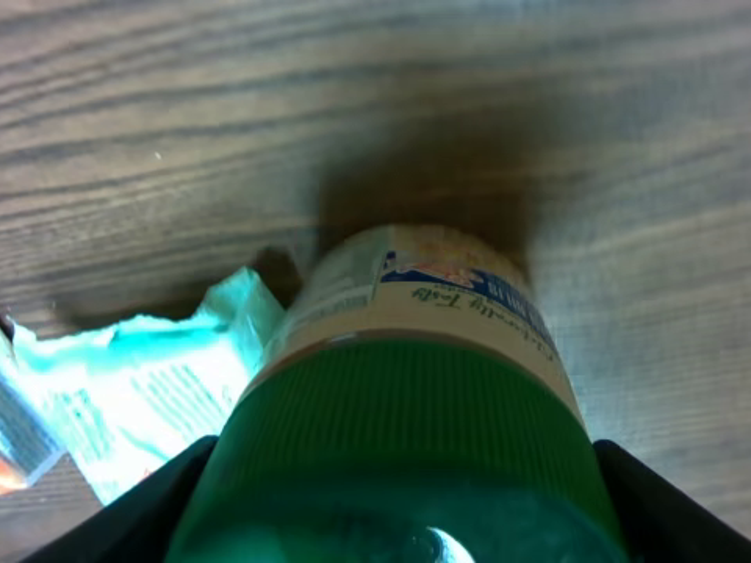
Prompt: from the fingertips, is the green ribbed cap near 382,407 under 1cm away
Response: Nope

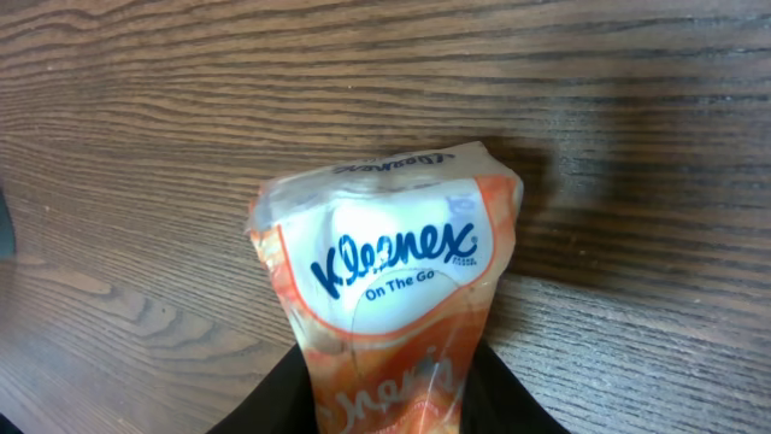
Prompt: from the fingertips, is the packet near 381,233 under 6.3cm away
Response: Yep

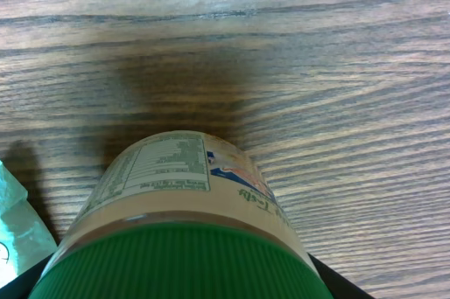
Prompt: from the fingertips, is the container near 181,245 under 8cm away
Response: Yep

